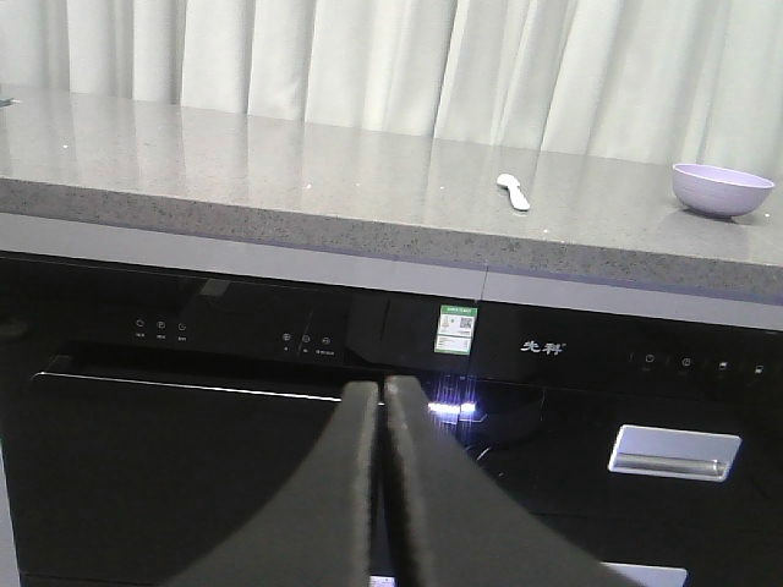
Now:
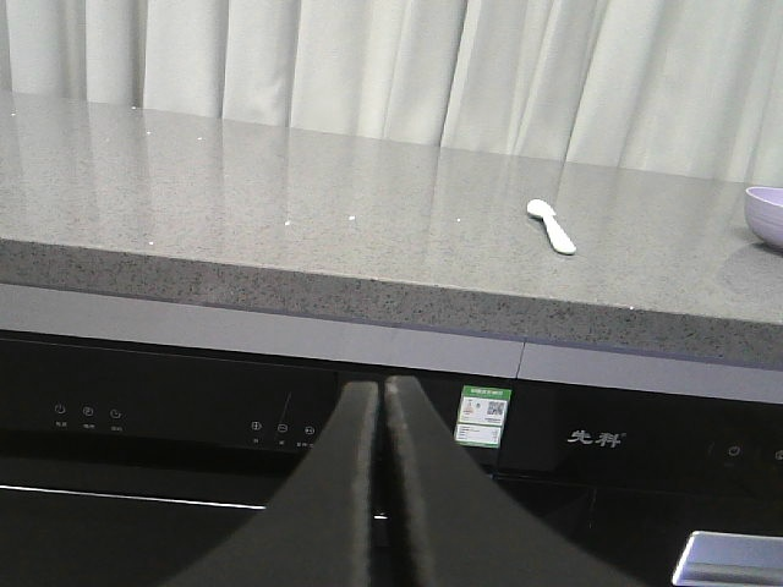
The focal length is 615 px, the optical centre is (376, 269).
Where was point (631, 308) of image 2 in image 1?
[562, 242]
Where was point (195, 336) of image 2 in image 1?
[242, 266]
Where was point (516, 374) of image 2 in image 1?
[481, 296]
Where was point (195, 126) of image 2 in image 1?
[225, 119]
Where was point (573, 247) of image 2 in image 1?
[528, 206]
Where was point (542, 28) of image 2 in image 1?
[518, 37]
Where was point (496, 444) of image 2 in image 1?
[466, 352]
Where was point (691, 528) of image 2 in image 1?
[620, 423]
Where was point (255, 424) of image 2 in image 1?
[285, 336]
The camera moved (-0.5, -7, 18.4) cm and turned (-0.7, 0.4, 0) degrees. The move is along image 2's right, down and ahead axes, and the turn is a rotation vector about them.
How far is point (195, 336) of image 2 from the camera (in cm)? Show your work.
In image 1: (242, 266)
Lens distortion: small
Without the rotation = (242, 266) rotated by (0.7, -0.4, 0) degrees = (237, 258)
Disparity in y = 258 − 336 = -78 px
Pixels from centre = 258 − 269 = -11 px
Depth = (focal length × move down − pixels from centre × move ahead) / disparity = (615 × (-7) − (-11) × 18.4) / (-78) = (-4305 − (-202.4)) / (-78) = -4102.6 / (-78) = 52.6 cm
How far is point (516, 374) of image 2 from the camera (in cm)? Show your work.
In image 1: (481, 296)
Lens distortion: small
Without the rotation = (481, 296) rotated by (0.7, -0.4, 0) degrees = (477, 288)
Disparity in y = 288 − 374 = -86 px
Pixels from centre = 288 − 269 = 19 px
Depth = (focal length × move down − pixels from centre × move ahead) / disparity = (615 × (-7) − 19 × 18.4) / (-86) = (-4305 − 349.6) / (-86) = -4654.6 / (-86) = 54.1 cm
